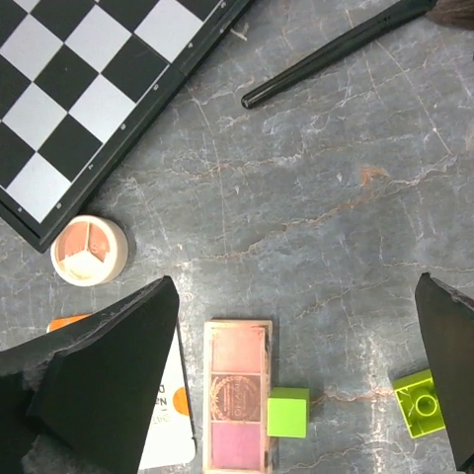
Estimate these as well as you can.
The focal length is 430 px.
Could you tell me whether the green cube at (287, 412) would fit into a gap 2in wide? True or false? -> True
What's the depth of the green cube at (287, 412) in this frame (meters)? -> The depth is 0.268m.
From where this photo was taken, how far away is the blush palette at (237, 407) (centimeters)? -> Estimated at 28.7cm.
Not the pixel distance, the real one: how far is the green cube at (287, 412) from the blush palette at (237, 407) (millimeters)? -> Just about 40mm.
